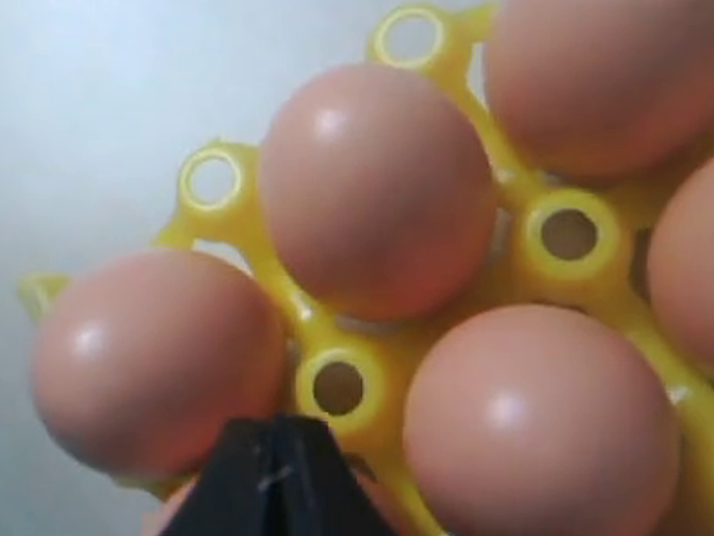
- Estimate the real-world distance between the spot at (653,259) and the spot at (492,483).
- 5.0 cm
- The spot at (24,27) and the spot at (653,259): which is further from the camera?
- The spot at (24,27)
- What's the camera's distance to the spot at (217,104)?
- 22.5 cm
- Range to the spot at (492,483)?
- 13.1 cm
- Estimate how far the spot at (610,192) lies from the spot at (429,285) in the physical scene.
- 3.8 cm
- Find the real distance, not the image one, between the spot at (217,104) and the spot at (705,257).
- 12.9 cm
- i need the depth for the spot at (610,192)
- 16.5 cm
